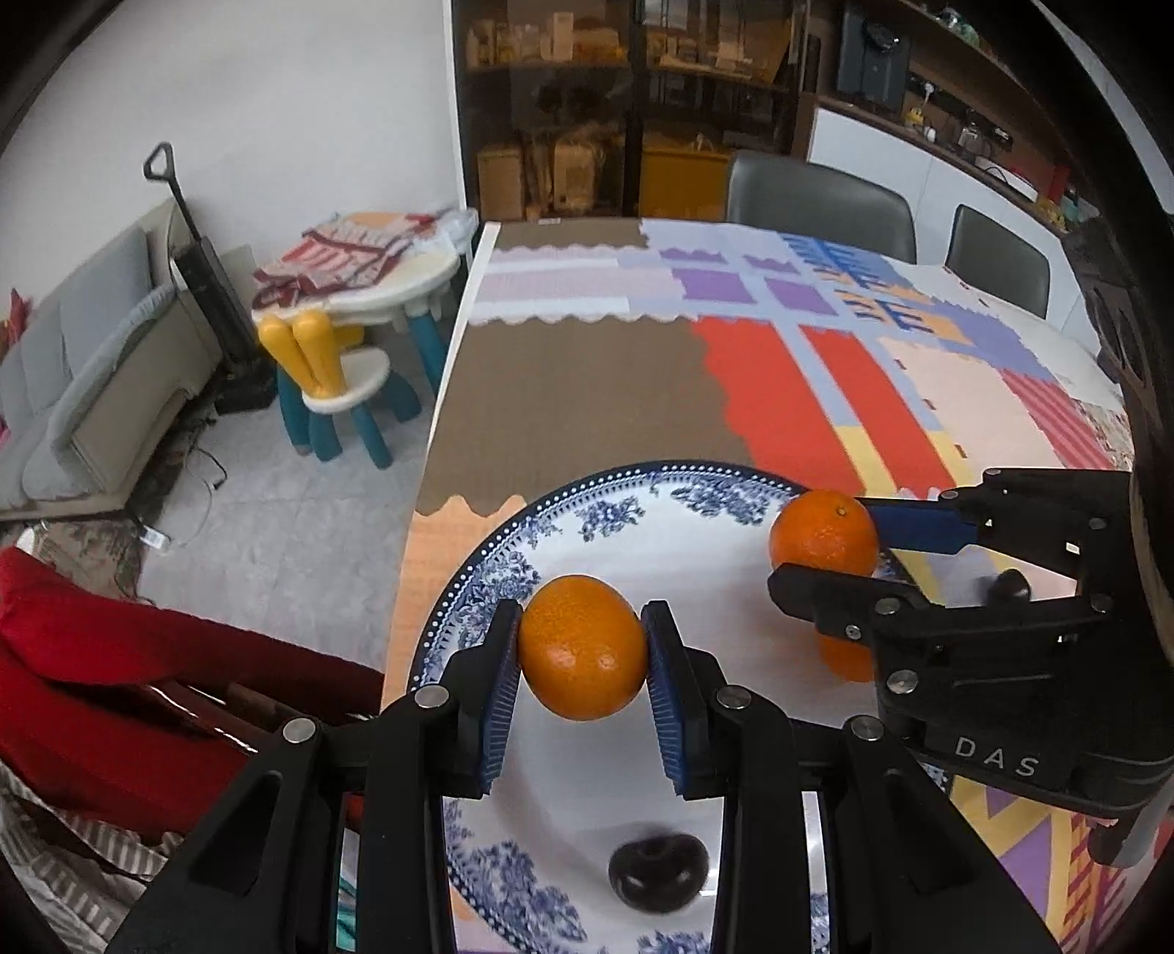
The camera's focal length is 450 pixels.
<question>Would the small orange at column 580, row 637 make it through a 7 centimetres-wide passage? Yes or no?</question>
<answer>yes</answer>
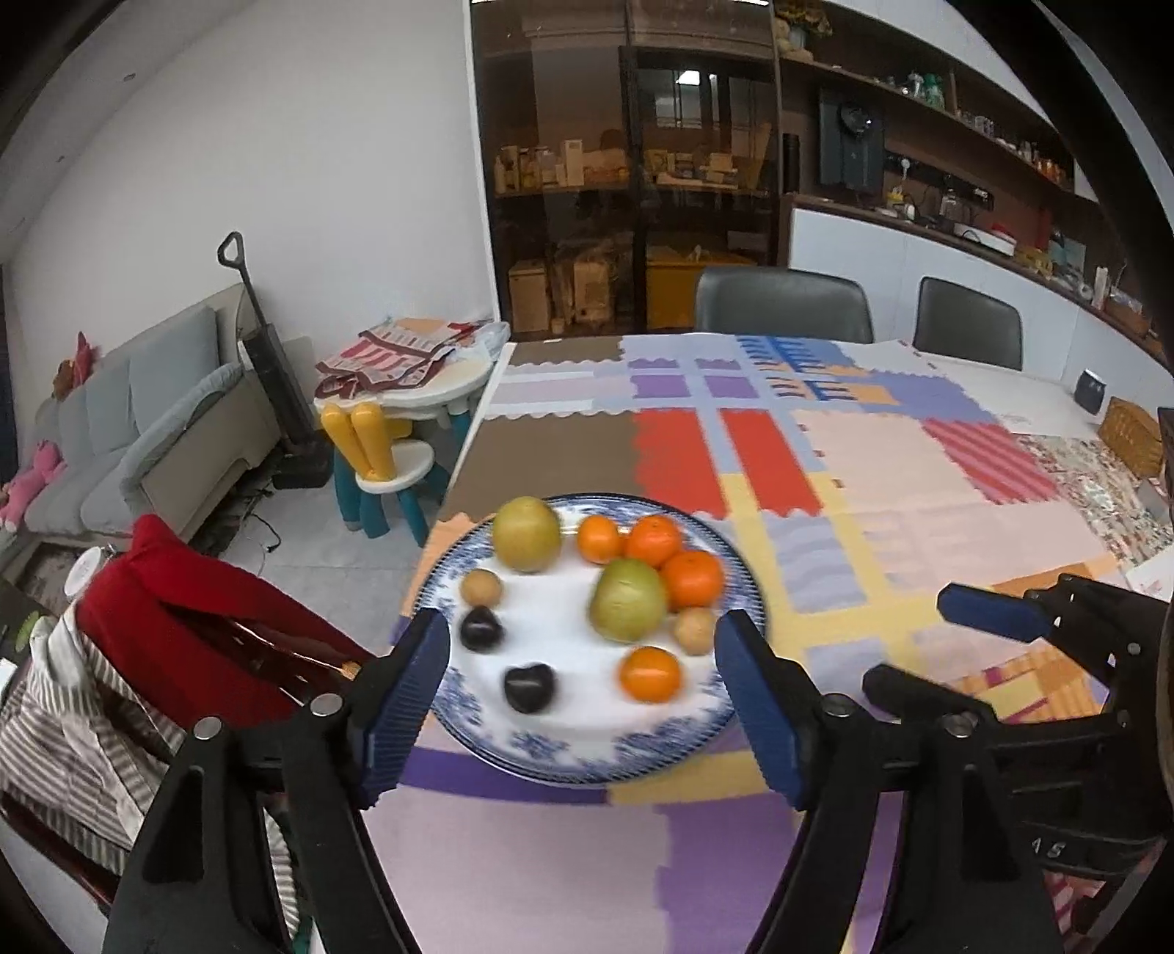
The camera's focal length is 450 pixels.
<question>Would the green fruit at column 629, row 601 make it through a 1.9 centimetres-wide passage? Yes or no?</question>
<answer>no</answer>
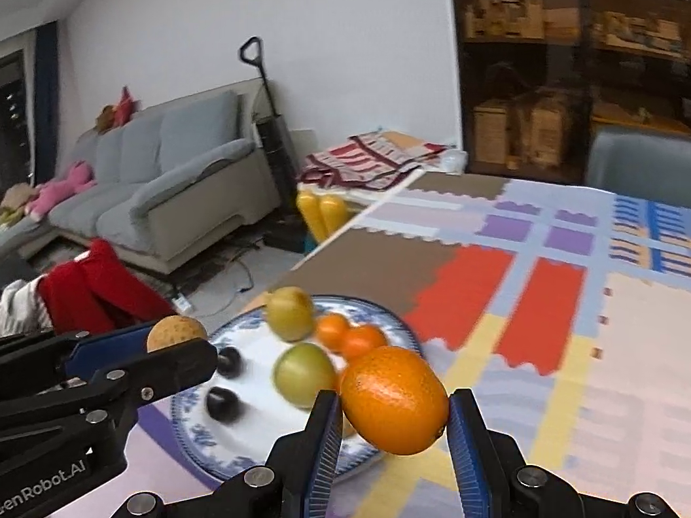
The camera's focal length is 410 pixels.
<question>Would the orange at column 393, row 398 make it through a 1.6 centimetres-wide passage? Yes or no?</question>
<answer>no</answer>
